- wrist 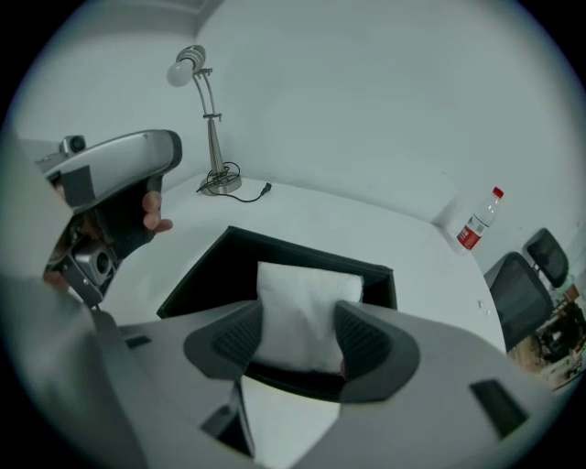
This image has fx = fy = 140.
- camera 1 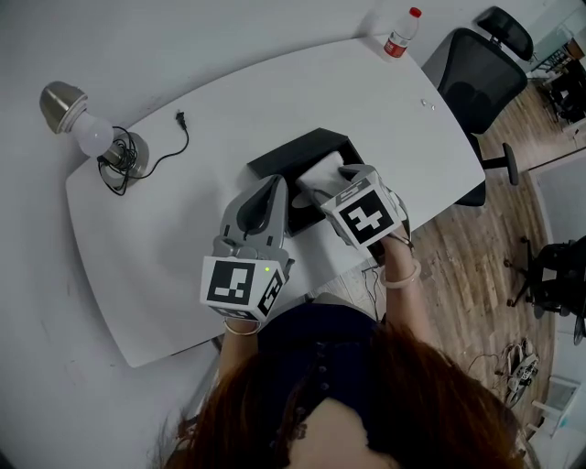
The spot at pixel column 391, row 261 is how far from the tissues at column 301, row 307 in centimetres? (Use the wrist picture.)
25.0
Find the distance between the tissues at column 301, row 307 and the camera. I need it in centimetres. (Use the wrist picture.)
10.6
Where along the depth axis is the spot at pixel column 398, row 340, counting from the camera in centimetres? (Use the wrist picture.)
4.2
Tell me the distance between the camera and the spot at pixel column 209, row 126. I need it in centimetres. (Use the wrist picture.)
31.7
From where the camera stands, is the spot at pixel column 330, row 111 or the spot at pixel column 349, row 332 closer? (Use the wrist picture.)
spot at pixel column 349, row 332
